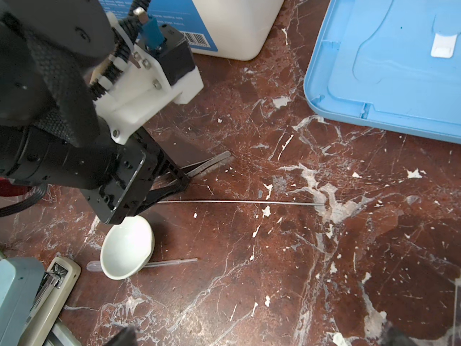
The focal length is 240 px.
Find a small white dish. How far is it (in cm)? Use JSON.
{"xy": [129, 241], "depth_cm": 27.7}
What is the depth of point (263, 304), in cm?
23.2
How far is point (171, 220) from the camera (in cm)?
28.6
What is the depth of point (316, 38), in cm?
29.7
